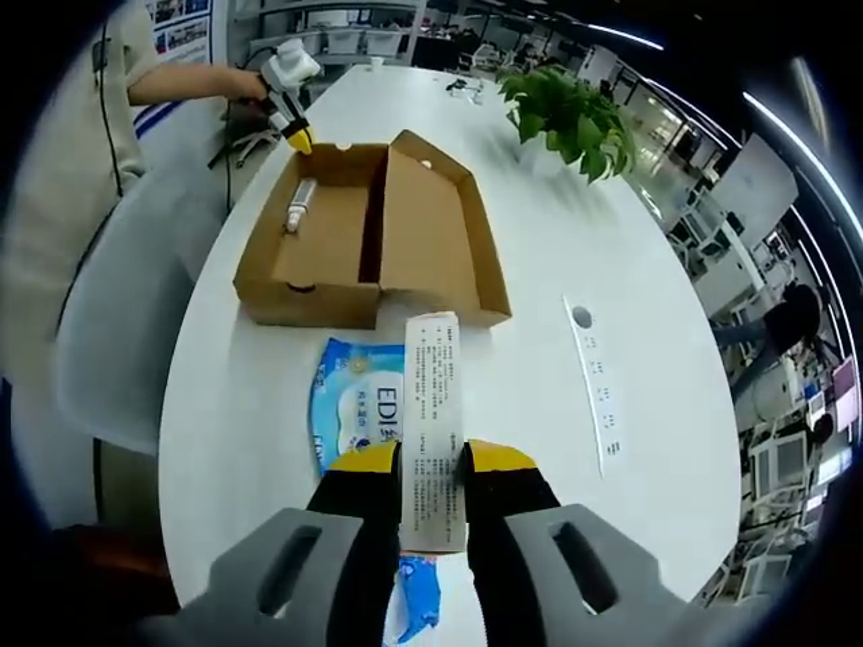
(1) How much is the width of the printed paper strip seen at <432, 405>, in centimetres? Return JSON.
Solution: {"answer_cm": 2.6}
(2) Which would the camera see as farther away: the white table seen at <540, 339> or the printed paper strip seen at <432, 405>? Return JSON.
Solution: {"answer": "white table"}
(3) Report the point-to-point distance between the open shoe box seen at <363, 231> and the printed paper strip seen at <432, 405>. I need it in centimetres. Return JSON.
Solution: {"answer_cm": 34.7}
